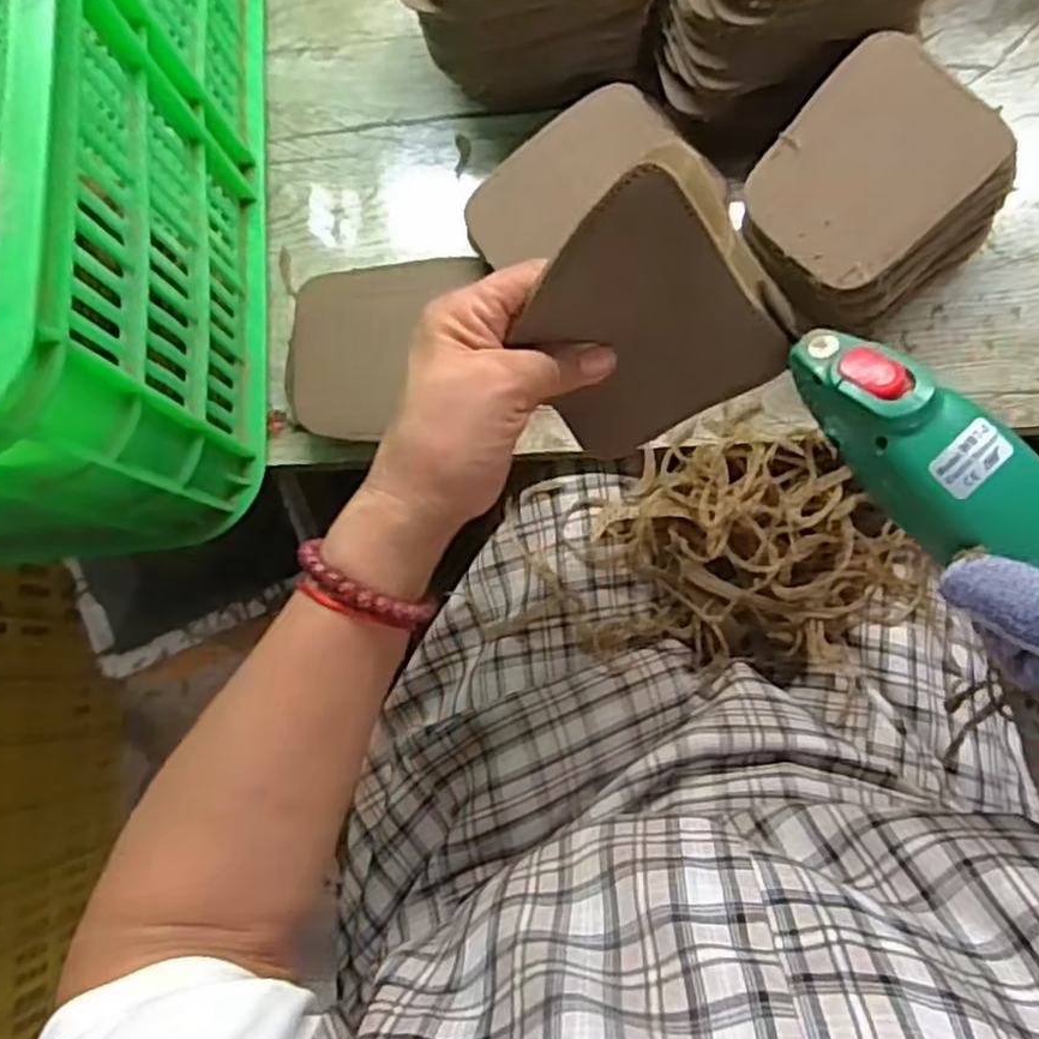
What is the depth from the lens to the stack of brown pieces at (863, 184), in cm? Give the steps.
Edge pixels: (986, 103), (793, 310)
Actual span parallel to the image plane ~ 15.1 cm
Apparent span = sqrt((986 - 793)**2 + (310 - 103)**2) = 283 px
Focal length ~ 810 px
Distance from the camera = focal length * actual span / apparent span = 810 * 15.1 / 283 = 43.2 cm
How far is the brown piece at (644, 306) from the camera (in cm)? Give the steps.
Edge pixels: (510, 342), (729, 215)
Actual span parallel to the image plane ~ 10.2 cm
Apparent span = sqrt((729 - 510)**2 + (342 - 215)**2) = 253 px
Distance from the camera = focal length * actual span / apparent span = 810 * 10.2 / 253 = 32.7 cm
